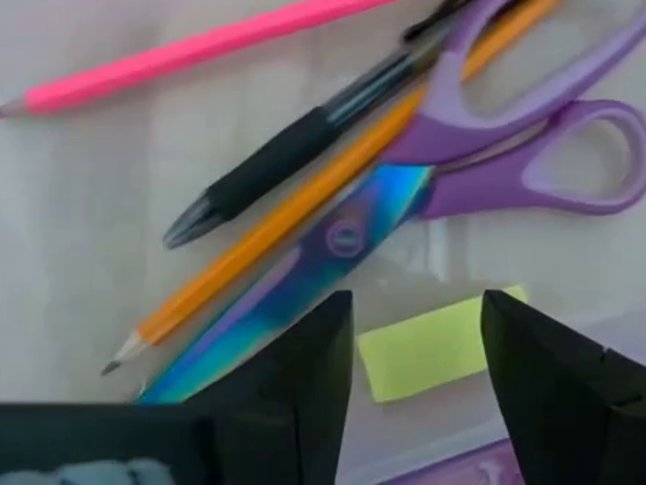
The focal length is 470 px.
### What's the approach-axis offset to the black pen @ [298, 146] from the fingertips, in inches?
1.1 in

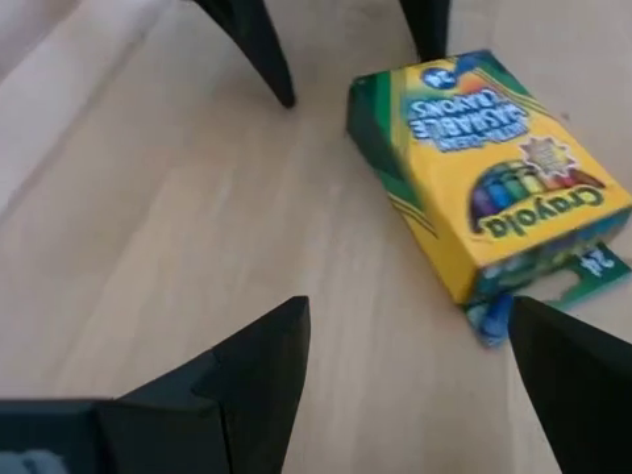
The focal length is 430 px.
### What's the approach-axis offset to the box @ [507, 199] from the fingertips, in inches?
1.8 in

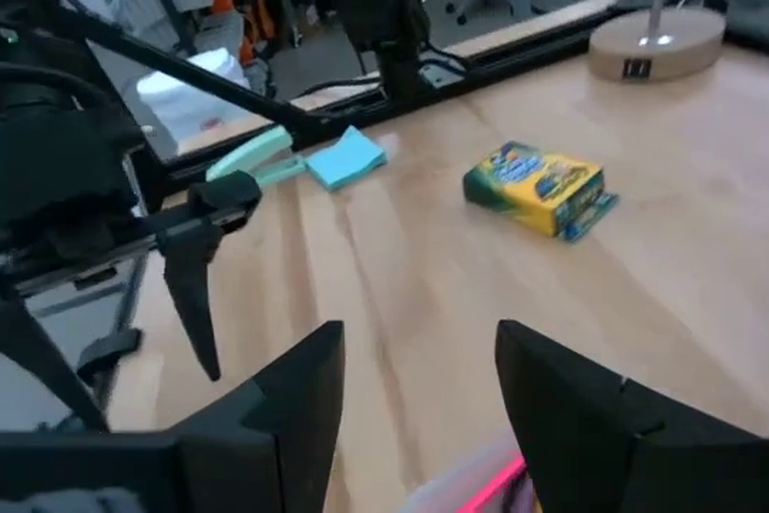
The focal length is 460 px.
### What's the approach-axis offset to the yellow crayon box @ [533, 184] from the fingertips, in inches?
11.6 in

